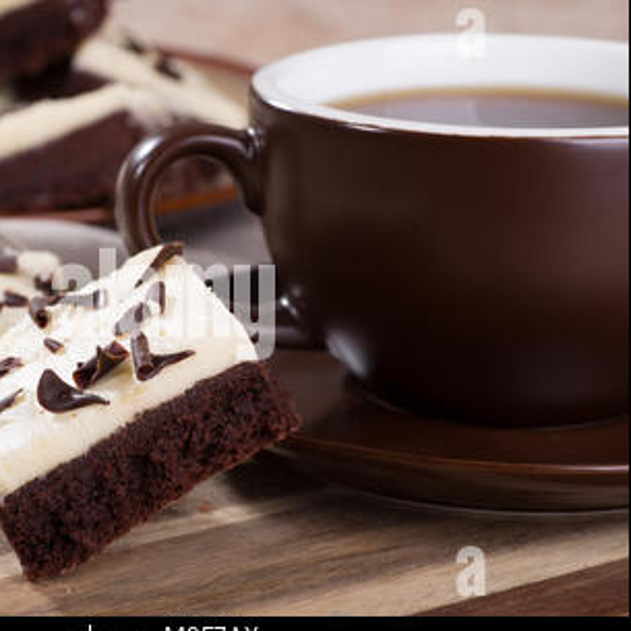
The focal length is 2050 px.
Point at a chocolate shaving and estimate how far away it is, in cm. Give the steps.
Pixel: (63, 396)
Endpoints: (38, 387), (106, 404)
Span in the image = sqrt((106 - 38)^2 + (404 - 387)^2) = 70 px
Physical span ≈ 1.2 cm
Depth = focal length * physical span / span in the image = 2050 * 1.2 / 70 = 35.1 cm
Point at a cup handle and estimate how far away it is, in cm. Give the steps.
Pixel: (238, 168)
Endpoints: (147, 137), (319, 346)
Span in the image = sqrt((319 - 147)^2 + (346 - 137)^2) = 271 px
Physical span ≈ 5.1 cm
Depth = focal length * physical span / span in the image = 2050 * 5.1 / 271 = 38.6 cm
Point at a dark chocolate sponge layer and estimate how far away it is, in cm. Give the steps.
Pixel: (143, 468)
Endpoints: (13, 547), (280, 387)
Span in the image = sqrt((280 - 13)^2 + (547 - 387)^2) = 311 px
Physical span ≈ 5.3 cm
Depth = focal length * physical span / span in the image = 2050 * 5.3 / 311 = 34.9 cm
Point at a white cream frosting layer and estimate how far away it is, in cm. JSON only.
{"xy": [79, 336], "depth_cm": 36.0}
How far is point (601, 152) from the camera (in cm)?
34.8
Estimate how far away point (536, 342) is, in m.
0.36
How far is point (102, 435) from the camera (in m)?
0.34
